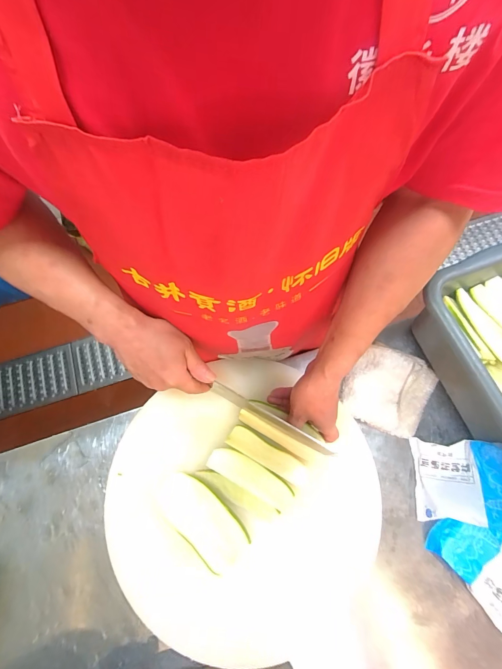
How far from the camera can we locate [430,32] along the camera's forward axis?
0.524 ft

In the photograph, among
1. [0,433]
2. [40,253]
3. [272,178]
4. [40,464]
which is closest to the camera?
[272,178]

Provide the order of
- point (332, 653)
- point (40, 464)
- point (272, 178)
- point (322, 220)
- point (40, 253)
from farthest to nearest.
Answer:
point (40, 464) > point (332, 653) > point (40, 253) > point (322, 220) > point (272, 178)

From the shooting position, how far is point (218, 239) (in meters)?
0.214

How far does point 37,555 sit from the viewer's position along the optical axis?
51.0cm

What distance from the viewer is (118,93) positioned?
157 millimetres

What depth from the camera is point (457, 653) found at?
471 mm

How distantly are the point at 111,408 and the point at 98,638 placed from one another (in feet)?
3.299

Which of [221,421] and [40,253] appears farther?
[221,421]

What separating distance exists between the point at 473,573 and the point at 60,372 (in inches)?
59.81

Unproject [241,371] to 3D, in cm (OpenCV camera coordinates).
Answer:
(-1.6, 6.5, 55.5)

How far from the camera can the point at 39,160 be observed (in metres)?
0.193

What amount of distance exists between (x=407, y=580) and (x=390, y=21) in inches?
26.07

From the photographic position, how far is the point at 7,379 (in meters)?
1.398

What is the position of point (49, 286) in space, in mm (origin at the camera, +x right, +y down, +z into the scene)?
(-217, -52, 336)

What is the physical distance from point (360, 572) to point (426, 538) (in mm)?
126

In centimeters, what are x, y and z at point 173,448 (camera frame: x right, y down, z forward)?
(-12.4, 18.2, 49.9)

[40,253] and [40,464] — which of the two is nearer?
[40,253]

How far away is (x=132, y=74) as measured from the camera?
15.2cm

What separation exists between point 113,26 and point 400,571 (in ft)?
2.267

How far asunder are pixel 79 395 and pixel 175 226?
1.417m

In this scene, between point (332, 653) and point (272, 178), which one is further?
point (332, 653)

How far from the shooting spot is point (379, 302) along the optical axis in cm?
36.7
